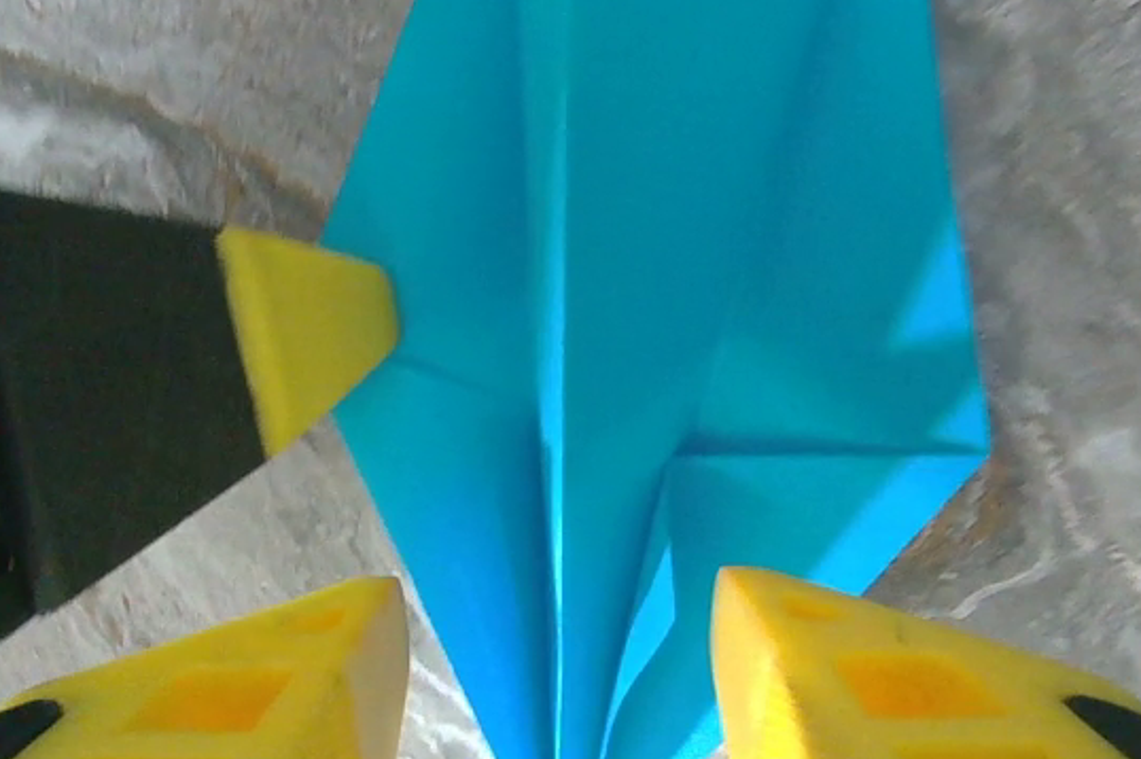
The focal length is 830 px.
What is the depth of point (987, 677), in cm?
6.6
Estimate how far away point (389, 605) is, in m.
0.085
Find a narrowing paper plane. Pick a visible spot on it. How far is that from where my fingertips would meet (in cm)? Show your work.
Where the fingertips would meet: pixel (561, 613), depth ≈ 9.3 cm
Narrowing paper plane: pixel (677, 215), depth ≈ 14.6 cm
Forward = object depth − fingertip depth = 14.6 − 9.3 = 5.3 cm
Right of the fingertips ≈ 2.1 cm
Down from the fingertips ≈ -5.0 cm
Straight-line distance = √(forward² + right² + down²) = √(5.3² + 2.1² + (-5.0)²) = 7.6 cm
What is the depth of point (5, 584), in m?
0.112
